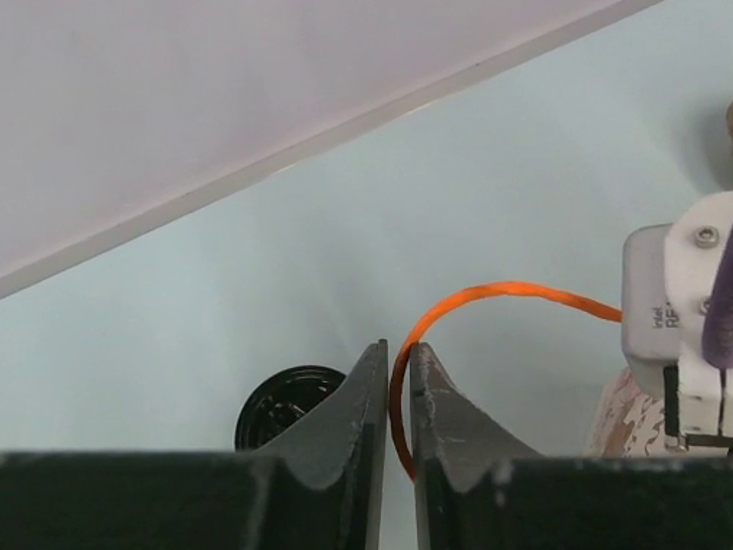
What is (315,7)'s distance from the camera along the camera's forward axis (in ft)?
1.456

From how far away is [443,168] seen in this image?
1.686 feet

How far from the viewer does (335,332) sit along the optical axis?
463 mm

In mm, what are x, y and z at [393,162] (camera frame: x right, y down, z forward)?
(25, -104, 525)

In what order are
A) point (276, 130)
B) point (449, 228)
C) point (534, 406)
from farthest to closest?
point (276, 130) → point (449, 228) → point (534, 406)

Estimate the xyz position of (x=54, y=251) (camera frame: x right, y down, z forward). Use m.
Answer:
(-0.290, -0.021, 0.542)

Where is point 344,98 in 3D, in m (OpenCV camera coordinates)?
(-0.020, -0.165, 0.535)

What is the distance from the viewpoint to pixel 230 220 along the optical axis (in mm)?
523

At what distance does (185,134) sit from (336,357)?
232 millimetres

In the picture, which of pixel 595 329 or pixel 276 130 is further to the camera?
pixel 276 130

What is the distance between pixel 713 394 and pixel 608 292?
35.0cm

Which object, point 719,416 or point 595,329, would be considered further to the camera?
point 595,329

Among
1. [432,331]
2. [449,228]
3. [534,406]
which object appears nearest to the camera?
[534,406]

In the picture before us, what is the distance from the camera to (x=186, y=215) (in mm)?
532

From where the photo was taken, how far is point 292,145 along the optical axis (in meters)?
0.555

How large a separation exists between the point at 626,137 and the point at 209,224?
15.29 inches

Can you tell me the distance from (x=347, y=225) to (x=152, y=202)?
0.190 metres

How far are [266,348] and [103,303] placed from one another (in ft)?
0.517

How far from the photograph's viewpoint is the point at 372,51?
1.650ft

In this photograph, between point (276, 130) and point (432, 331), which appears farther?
point (276, 130)

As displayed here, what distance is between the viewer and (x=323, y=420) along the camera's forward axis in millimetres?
91

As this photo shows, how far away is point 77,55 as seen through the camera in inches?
15.78

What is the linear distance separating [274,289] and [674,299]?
1.275ft
